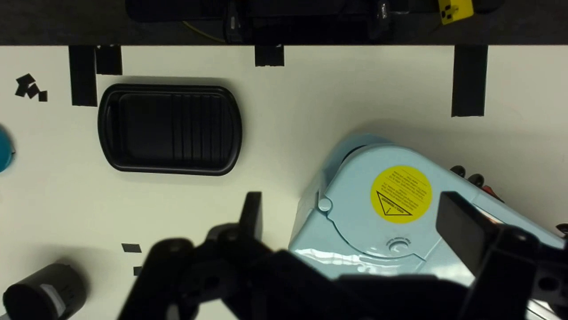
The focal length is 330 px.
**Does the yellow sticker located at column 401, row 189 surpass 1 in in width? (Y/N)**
Y.

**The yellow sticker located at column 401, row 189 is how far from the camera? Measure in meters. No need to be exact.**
Approximately 0.36 m.

